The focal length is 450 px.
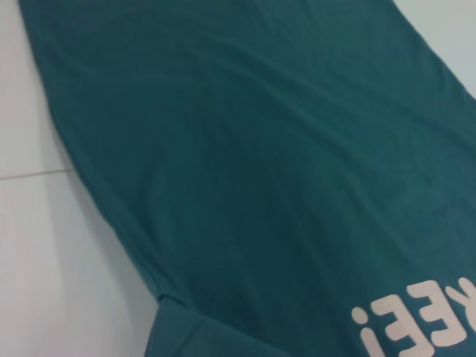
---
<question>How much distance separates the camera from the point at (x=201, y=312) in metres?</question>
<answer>0.322 metres</answer>
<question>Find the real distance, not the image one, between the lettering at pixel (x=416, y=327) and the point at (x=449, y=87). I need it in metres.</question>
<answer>0.358 metres</answer>
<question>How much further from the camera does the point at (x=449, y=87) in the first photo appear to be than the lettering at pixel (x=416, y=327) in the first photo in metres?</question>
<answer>0.232 metres</answer>
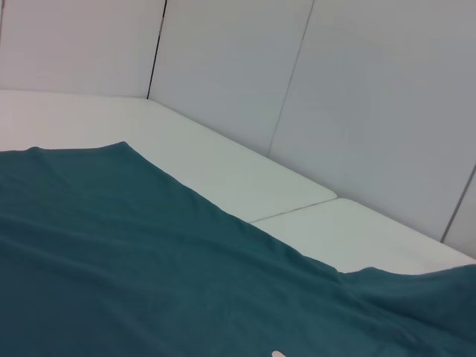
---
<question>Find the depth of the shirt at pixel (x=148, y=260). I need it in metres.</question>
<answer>0.470 metres</answer>
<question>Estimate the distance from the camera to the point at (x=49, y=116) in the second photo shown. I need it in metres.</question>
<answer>0.823 metres</answer>
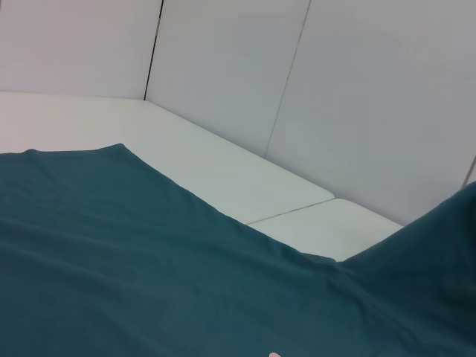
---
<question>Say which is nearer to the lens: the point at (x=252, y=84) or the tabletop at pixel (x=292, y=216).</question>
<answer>The tabletop at pixel (x=292, y=216)</answer>
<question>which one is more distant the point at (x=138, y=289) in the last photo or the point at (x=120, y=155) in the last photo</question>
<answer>The point at (x=120, y=155) in the last photo</answer>
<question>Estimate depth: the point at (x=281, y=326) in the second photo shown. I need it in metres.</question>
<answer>0.428 metres</answer>
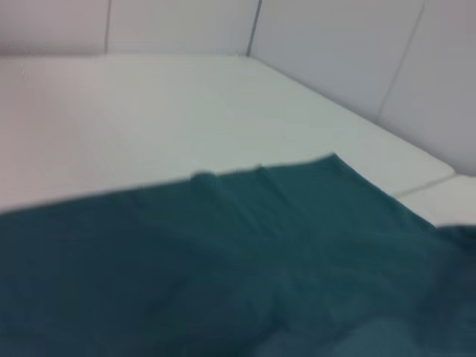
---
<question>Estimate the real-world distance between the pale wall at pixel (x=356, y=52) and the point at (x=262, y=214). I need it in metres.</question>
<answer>0.548 metres</answer>
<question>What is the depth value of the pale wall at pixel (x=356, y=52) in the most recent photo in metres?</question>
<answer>0.932 metres</answer>
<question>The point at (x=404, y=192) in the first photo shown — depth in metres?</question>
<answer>0.453 metres</answer>
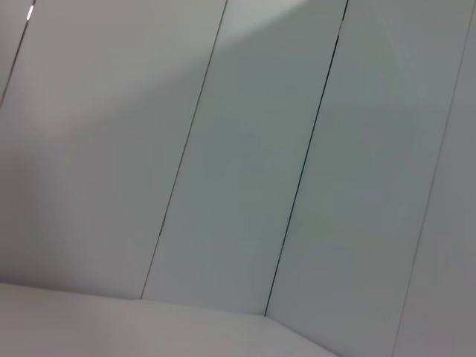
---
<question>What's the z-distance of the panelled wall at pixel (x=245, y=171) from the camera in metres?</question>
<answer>1.185 metres</answer>
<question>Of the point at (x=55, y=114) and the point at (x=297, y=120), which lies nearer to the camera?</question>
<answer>The point at (x=55, y=114)</answer>
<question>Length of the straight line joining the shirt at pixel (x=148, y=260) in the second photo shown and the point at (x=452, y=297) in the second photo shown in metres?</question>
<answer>0.332 metres</answer>
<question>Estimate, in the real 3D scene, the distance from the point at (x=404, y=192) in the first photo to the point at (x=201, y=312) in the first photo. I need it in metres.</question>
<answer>0.248 metres</answer>
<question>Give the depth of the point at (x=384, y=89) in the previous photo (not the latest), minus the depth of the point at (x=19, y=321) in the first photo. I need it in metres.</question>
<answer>0.612 metres</answer>
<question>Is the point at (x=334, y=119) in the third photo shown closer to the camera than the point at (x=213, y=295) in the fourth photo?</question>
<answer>No</answer>
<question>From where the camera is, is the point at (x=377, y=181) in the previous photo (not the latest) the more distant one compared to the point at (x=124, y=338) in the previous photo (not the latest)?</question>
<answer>Yes</answer>
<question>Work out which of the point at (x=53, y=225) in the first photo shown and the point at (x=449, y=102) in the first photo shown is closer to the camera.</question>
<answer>The point at (x=53, y=225) in the first photo shown</answer>
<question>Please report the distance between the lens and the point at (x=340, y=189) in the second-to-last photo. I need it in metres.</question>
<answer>0.630 metres</answer>
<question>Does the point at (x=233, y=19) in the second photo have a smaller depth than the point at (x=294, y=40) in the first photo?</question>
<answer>No</answer>
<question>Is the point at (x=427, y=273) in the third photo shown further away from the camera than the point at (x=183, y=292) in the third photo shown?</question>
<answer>Yes</answer>
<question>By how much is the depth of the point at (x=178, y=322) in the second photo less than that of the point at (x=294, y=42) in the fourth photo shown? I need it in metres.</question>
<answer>0.643 metres</answer>
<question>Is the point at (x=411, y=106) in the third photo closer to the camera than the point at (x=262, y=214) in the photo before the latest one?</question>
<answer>No</answer>
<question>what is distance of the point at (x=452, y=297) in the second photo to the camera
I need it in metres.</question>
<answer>0.502 metres</answer>
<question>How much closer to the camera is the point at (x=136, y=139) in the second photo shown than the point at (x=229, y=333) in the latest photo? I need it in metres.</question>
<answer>0.127 metres</answer>
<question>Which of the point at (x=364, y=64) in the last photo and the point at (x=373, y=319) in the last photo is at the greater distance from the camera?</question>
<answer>The point at (x=364, y=64) in the last photo</answer>
